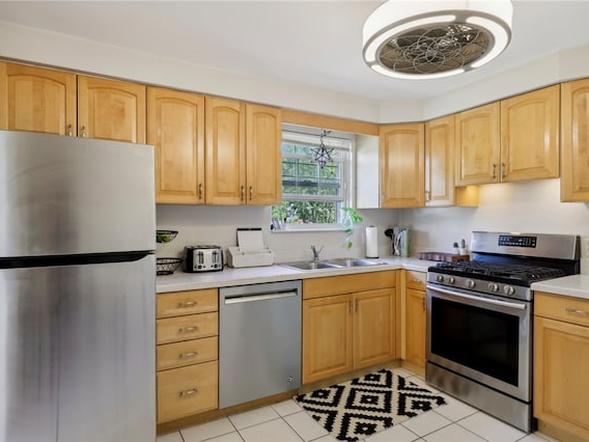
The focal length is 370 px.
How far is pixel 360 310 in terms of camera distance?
293 centimetres

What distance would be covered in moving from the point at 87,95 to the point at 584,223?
336 cm

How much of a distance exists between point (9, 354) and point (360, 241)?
287 cm

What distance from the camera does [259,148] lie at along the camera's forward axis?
2872 millimetres

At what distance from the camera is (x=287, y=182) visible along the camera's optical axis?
137 inches

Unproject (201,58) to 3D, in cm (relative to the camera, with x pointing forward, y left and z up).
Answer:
(249, 62, 109)

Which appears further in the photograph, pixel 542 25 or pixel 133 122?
pixel 133 122

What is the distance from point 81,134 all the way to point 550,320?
118 inches

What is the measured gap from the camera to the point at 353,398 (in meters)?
2.64

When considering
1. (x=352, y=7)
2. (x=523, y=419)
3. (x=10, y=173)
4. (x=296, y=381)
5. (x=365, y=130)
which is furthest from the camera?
(x=365, y=130)

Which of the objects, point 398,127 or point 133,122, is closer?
point 133,122

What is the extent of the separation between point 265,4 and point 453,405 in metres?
2.76

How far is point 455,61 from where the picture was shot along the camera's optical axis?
1.72 m

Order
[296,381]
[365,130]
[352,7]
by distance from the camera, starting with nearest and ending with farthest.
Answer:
1. [352,7]
2. [296,381]
3. [365,130]

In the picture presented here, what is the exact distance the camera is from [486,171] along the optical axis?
2.82 meters

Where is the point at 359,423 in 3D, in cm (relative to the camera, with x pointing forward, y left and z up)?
(231, -41, -128)

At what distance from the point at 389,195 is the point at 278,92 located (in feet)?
4.55

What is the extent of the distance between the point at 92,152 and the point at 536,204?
117 inches

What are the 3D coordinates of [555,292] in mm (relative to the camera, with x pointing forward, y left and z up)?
(2079, -1496, -407)

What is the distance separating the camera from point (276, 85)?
288 centimetres

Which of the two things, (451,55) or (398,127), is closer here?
(451,55)

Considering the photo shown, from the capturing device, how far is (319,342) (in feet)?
9.00

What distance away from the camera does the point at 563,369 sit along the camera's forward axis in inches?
81.4
